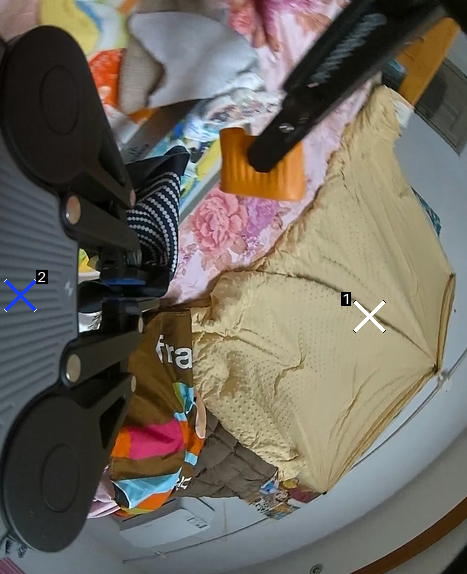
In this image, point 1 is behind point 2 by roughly 932 mm.
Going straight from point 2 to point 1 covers 1103 mm.
